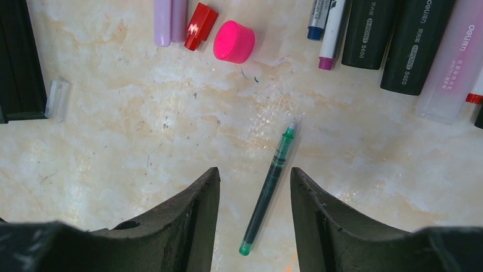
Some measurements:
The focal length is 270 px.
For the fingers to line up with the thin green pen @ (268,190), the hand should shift 0.8cm right.
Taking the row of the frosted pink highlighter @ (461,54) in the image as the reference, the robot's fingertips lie below it.
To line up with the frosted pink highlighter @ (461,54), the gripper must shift right.
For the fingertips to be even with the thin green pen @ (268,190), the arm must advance 2.2cm.
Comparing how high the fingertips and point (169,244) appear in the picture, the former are higher.
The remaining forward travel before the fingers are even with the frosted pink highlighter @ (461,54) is 5.2cm.
